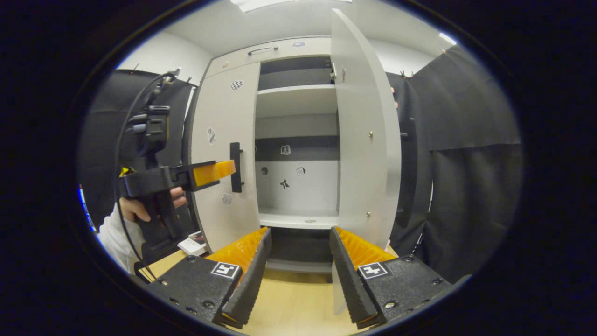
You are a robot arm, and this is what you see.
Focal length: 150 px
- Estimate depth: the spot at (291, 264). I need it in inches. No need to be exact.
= 13
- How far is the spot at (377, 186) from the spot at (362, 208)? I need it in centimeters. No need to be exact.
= 5
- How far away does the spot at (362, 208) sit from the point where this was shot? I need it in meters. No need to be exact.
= 0.14
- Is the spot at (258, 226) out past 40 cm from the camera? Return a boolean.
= False
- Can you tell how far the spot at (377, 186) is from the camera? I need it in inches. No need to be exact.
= 4
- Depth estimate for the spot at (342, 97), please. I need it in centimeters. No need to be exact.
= 22
